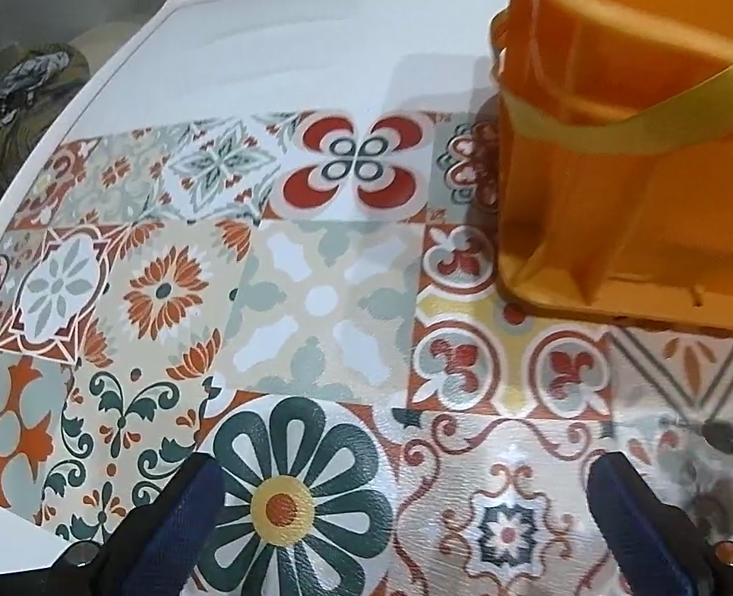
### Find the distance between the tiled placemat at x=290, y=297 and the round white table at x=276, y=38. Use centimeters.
About 29.0 centimetres.

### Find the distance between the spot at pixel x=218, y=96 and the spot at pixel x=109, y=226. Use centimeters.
About 13.8 centimetres.

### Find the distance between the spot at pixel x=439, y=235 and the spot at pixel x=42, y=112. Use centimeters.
About 110.8 centimetres.

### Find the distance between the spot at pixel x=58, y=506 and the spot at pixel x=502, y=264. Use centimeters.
About 25.4 centimetres.

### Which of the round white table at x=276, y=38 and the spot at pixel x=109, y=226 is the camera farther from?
The round white table at x=276, y=38.

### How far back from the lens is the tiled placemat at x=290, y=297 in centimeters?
About 23.0 centimetres.

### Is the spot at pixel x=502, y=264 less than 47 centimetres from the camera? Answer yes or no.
Yes.

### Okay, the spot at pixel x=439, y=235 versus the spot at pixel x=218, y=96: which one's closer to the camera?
The spot at pixel x=439, y=235.

